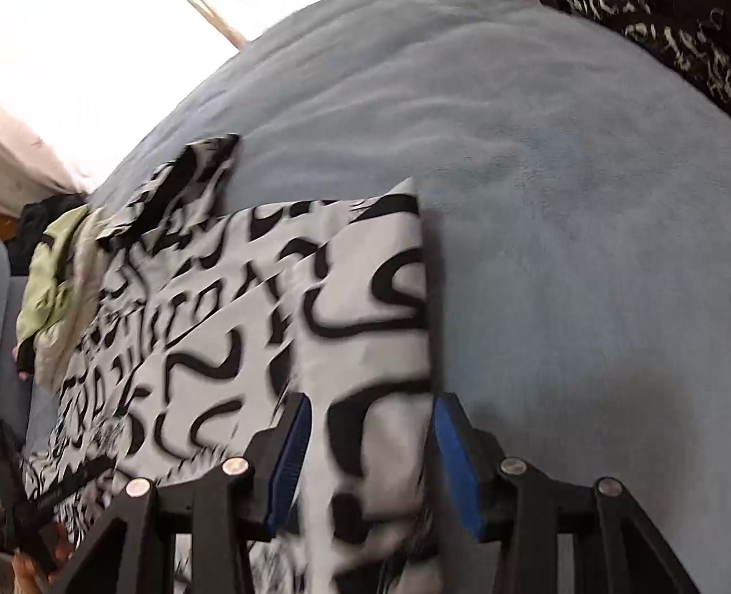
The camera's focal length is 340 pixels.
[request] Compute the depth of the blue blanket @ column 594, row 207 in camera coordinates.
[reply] Approximately 15.7 cm.
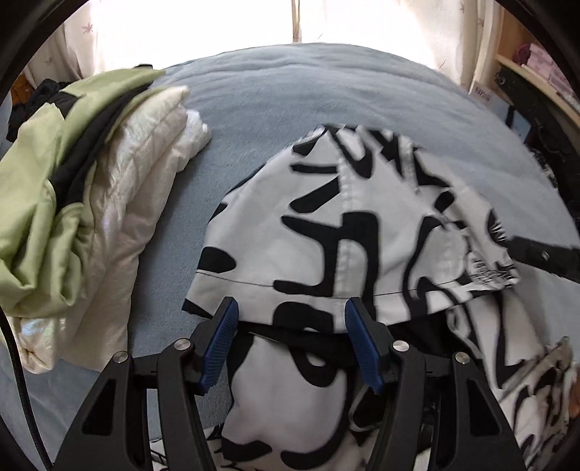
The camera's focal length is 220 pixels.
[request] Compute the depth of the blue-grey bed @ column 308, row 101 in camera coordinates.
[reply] Approximately 24.3 cm.
